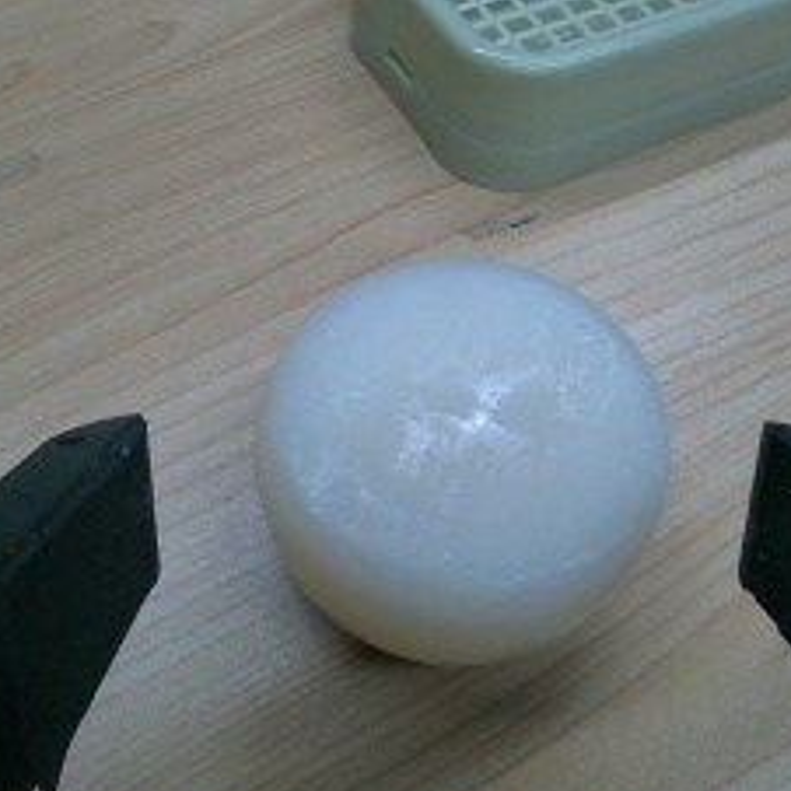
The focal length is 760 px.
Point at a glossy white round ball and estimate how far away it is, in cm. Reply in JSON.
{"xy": [463, 456], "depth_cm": 10.8}
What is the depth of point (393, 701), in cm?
12.8
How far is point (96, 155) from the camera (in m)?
0.193
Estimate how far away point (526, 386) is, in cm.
11.3
